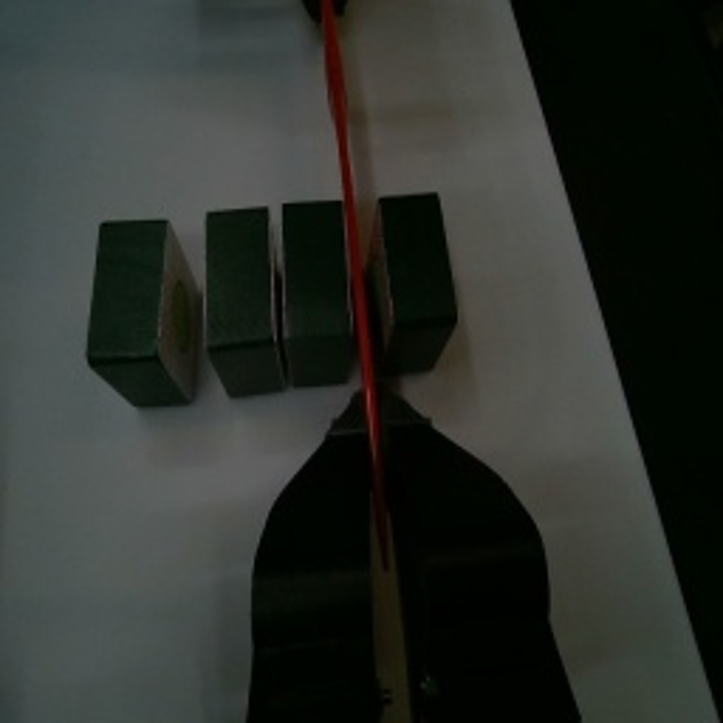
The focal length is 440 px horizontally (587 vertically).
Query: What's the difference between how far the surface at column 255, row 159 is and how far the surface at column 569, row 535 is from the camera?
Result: Approximately 0.037 meters
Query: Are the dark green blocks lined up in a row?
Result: Yes, the dark green blocks are lined up side by side in a row.
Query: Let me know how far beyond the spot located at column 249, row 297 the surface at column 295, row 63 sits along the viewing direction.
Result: Approximately 0.071 meters
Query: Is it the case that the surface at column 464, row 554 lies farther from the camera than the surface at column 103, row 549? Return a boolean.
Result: False
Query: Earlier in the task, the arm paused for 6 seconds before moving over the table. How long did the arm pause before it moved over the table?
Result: The arm paused for 6 seconds.
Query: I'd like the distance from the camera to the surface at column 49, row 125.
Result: Approximately 0.186 meters
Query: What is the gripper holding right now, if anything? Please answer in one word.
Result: Nothing
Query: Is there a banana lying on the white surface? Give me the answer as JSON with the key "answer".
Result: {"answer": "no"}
